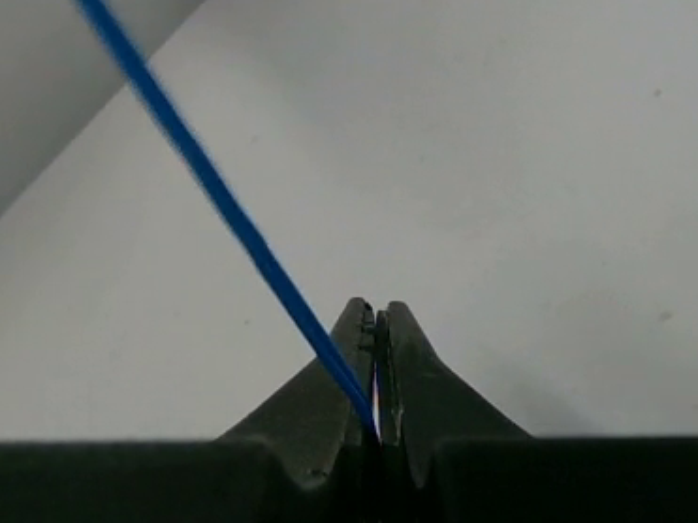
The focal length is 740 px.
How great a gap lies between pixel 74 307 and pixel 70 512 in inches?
18.37

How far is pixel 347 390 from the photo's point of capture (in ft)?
0.324

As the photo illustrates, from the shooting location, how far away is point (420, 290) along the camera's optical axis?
33.0 cm

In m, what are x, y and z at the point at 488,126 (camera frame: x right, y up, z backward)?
(0.067, 0.065, -0.350)

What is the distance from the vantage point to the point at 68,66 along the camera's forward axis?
2.132 feet

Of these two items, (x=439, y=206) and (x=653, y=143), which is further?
(x=439, y=206)

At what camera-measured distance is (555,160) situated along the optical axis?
12.56 inches

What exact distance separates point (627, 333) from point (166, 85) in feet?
1.281

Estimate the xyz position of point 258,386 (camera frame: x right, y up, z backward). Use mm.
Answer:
(-42, -58, -357)

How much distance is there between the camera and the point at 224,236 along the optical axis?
0.422m

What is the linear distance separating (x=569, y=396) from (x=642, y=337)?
0.034 meters

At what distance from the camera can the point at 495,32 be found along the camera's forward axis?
1.233 ft

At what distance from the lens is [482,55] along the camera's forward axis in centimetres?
37.4

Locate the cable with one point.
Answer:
(160, 115)

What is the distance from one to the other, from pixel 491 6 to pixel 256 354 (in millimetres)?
219

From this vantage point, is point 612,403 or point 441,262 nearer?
point 612,403

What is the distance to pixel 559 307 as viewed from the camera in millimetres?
289

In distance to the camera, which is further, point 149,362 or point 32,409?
point 32,409
